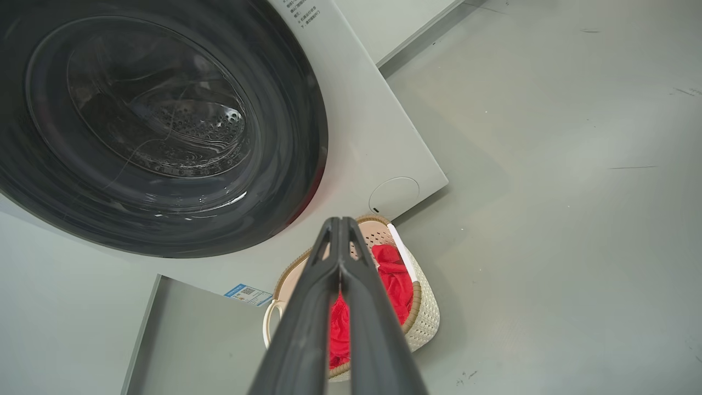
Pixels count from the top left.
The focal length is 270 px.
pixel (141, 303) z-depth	104 cm
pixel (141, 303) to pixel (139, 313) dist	4 cm
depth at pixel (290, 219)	50 cm
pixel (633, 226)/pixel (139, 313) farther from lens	pixel (139, 313)
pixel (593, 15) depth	60 cm
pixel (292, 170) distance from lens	45 cm
